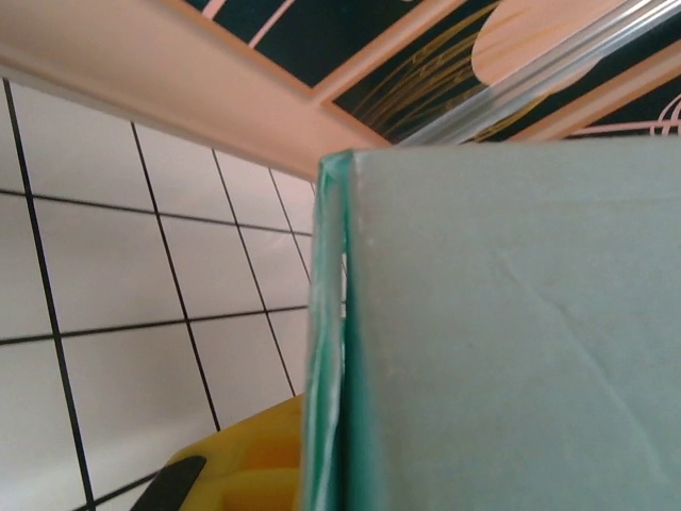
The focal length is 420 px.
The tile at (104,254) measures 9.2 cm across.
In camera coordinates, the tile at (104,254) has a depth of 30.9 cm.
